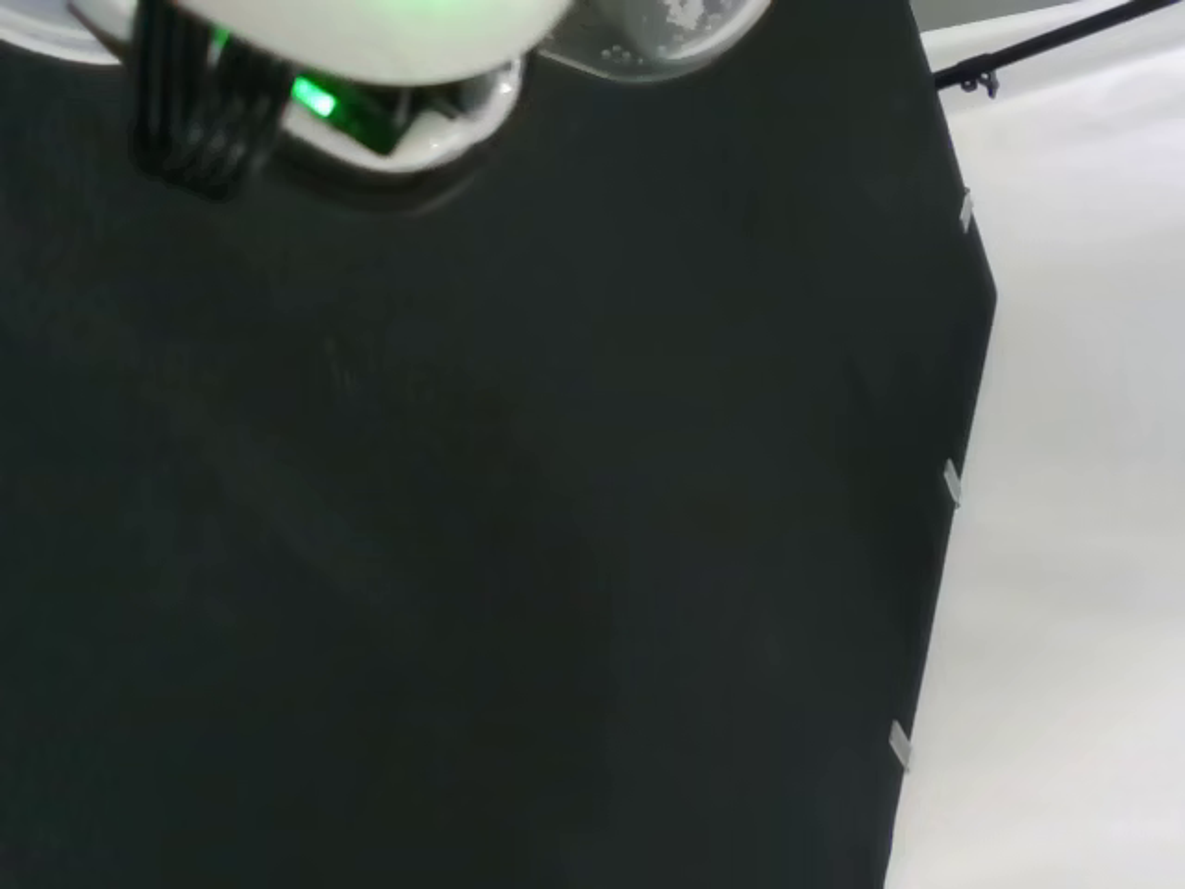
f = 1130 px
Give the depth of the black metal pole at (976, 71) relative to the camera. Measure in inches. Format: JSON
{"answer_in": 53.3}
